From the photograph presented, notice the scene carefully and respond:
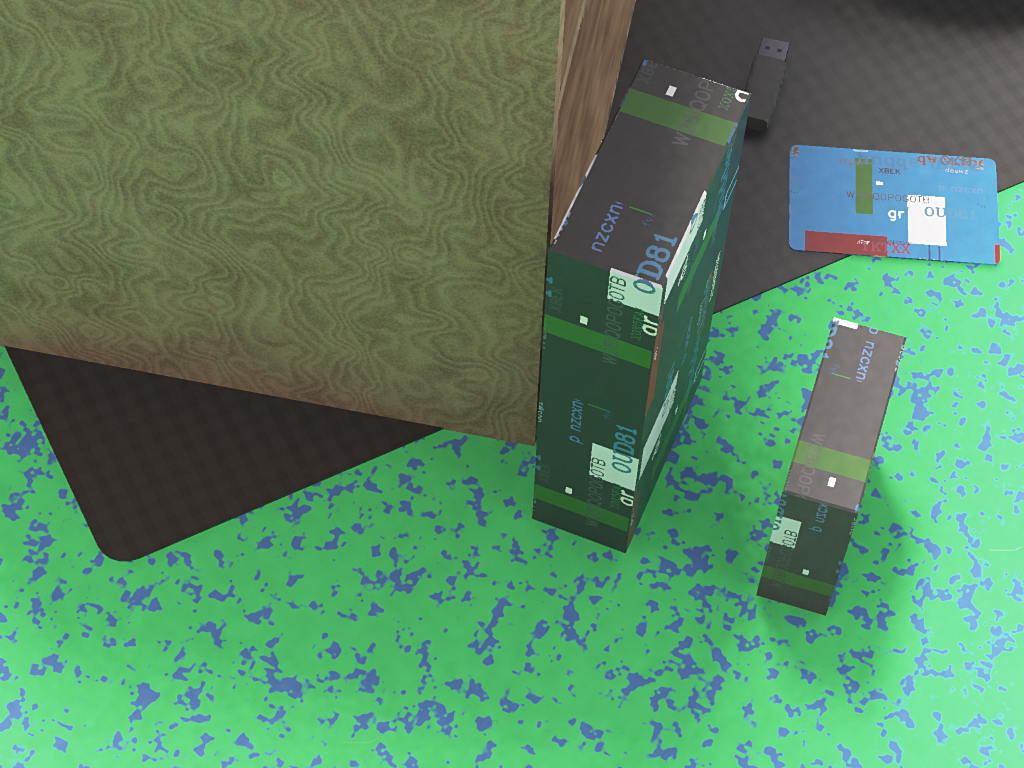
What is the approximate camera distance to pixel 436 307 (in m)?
0.792

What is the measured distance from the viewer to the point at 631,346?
2.355 ft

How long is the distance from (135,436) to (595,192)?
0.243 m

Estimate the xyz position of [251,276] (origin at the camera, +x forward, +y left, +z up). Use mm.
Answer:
(799, 93, 38)

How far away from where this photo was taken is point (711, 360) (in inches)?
34.71

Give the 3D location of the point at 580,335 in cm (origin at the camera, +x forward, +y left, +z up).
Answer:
(72.4, -2.2, 1.6)

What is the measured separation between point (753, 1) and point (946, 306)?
0.173 m

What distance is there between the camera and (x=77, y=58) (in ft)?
2.338

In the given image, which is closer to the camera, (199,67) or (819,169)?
(199,67)

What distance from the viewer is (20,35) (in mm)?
709

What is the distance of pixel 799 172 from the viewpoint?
3.049 ft

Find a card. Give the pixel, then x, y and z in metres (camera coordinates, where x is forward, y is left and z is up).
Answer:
(893, 205), at (0.921, -0.157, 0.074)

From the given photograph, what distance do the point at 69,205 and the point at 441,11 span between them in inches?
7.50

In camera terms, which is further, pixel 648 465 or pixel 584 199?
pixel 648 465

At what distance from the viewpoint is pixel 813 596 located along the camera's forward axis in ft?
2.669

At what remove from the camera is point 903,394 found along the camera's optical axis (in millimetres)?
875

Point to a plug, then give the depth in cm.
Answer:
[765,82], 94.4 cm

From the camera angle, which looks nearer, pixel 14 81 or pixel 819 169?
pixel 14 81

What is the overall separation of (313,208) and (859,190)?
27.1 centimetres
